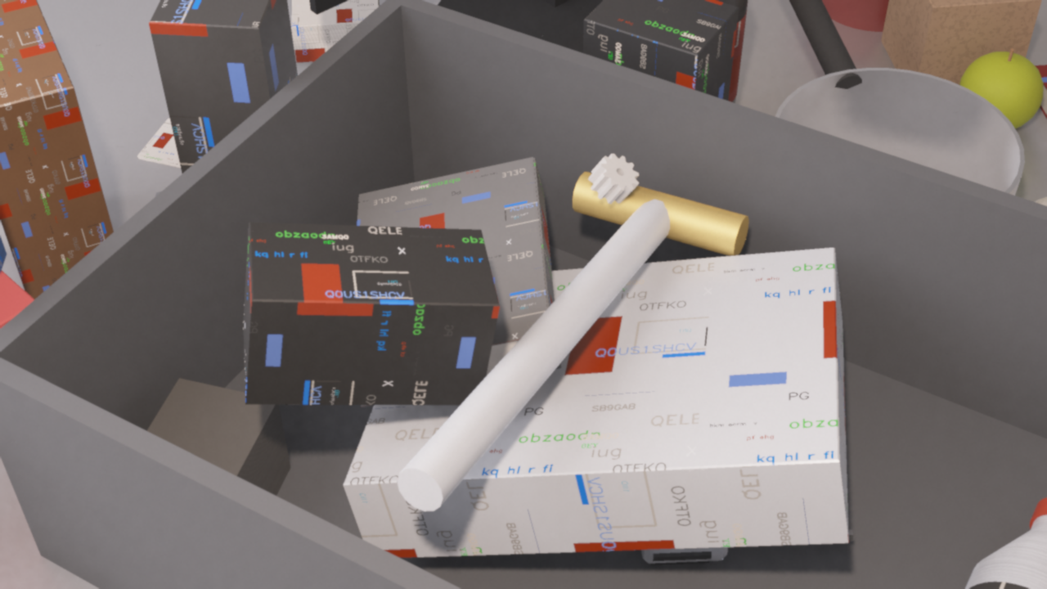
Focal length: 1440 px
**Estimate the distance between the camera and the gear near <613, 178>. Use cm. No need to be exact.**
89 centimetres

**Tell me the distance from the viewpoint to the hammer near <563, 327>. Use cm. No need to be exact.**
79 centimetres

**Work out how far the box near <366, 315> is from the camera's viewpoint. Use cm. No need to be exact.**
73 centimetres

**Compute the depth of the spot at pixel <492, 573> in camera coordinates. Use cm. No need to be exact.**
85 centimetres

**Depth comparison between the spot at pixel <502, 215> and the spot at pixel <460, 165>: which is farther?**
The spot at pixel <460, 165>

**Camera-to-spot at pixel <417, 531> range (cm)? No need to be exact.**
80 centimetres

**Camera distance of the spot at pixel <698, 588> (cm)? No need to be exact.**
84 centimetres

**How much distance separates the camera from the spot at pixel <644, 308> (cm)? No need to be exact.**
87 centimetres

